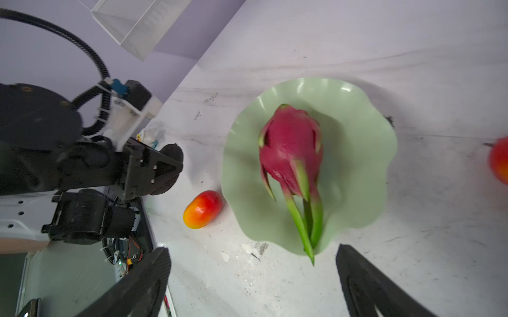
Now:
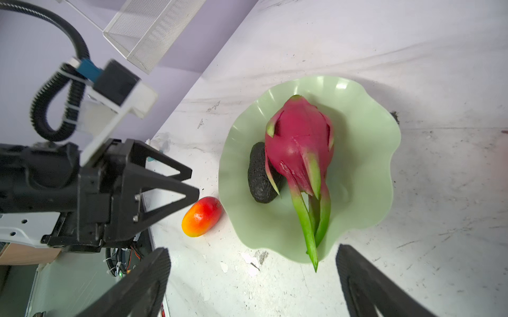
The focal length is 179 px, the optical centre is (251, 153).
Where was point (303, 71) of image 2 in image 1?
[304, 68]
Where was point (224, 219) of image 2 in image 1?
[225, 212]
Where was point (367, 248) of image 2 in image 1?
[359, 242]
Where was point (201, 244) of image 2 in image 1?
[202, 235]
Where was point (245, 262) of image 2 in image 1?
[246, 252]
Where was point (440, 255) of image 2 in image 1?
[421, 249]
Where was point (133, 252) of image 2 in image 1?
[131, 241]
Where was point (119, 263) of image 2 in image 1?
[117, 252]
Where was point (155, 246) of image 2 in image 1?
[154, 238]
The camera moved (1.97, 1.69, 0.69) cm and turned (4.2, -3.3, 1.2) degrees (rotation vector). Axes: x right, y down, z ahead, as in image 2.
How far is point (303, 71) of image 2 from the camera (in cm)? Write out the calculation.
Same point in image 1: (304, 68)
Lens distortion: small, but non-square pixels can throw off triangulation
Estimated depth: about 34.9 cm
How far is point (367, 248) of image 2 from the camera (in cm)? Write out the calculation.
Same point in image 1: (359, 242)
Lens distortion: small, but non-square pixels can throw off triangulation
Estimated depth: about 19.7 cm
